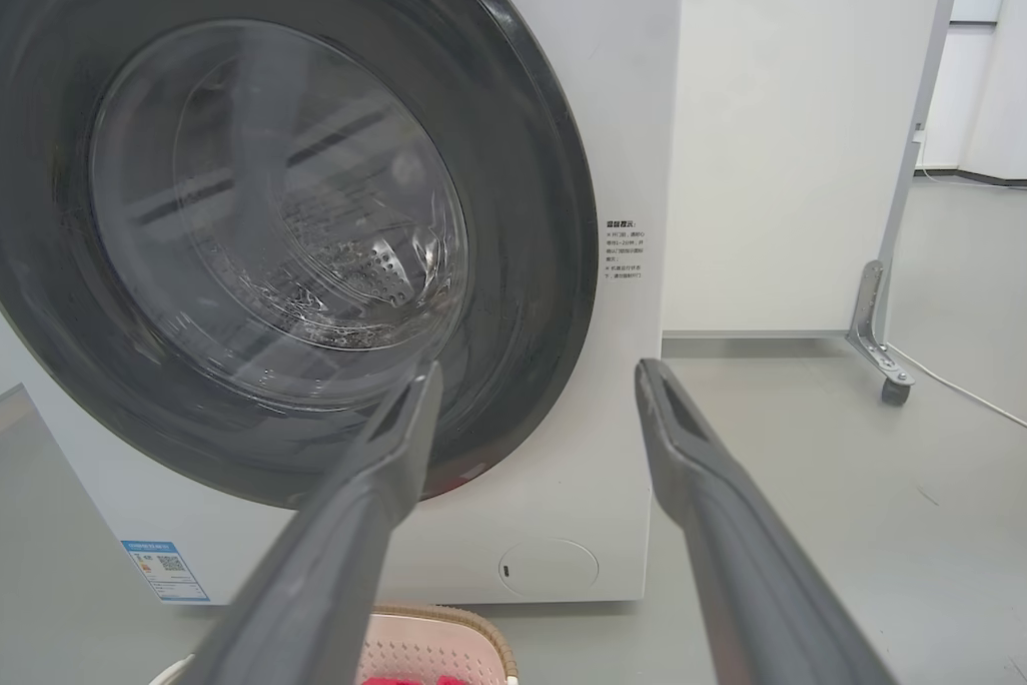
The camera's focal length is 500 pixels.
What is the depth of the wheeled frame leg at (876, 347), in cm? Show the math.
Physical span ≈ 27.6 cm
Opposite edges: (859, 283), (892, 404)
Span in pixels = √((892 − 859)² + (404 − 283)²) = 125 px
Depth = focal length × physical span / span in pixels = 500 × 27.6 / 125 = 110.4 cm
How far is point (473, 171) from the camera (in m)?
0.361
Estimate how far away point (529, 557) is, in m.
0.552
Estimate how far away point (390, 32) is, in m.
0.314
